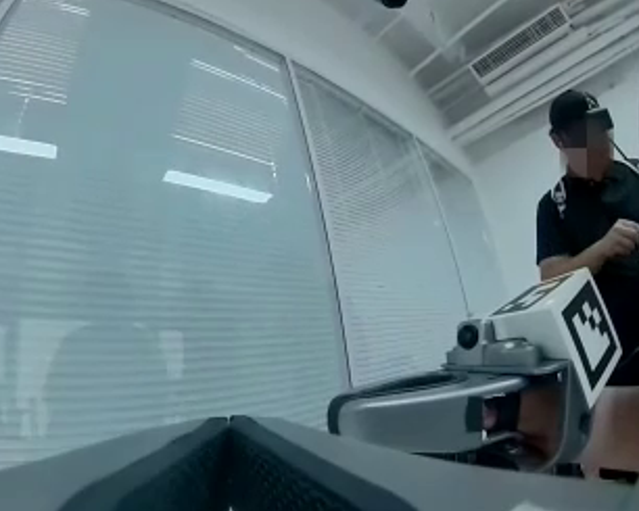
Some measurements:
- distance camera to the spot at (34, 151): 46 cm
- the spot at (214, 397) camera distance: 61 cm
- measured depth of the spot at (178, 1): 85 cm
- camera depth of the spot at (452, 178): 229 cm
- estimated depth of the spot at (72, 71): 55 cm
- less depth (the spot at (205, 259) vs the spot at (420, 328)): The spot at (205, 259)
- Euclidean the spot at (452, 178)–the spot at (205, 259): 210 cm
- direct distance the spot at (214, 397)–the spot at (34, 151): 66 cm
